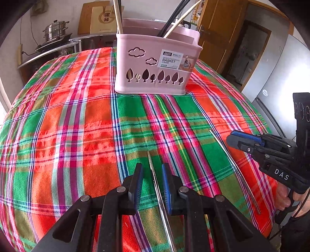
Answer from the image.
The spot at [131, 194] lies at roughly 7.2 centimetres from the camera.
Going straight from the metal chopstick at [155, 180] to the cloth at [81, 124] covers 12.4 centimetres.
The cloth at [81, 124] appears at a camera distance of 14.6 centimetres.
Relative to the camera, the spot at [181, 77] sits at a depth of 20.5 centimetres.
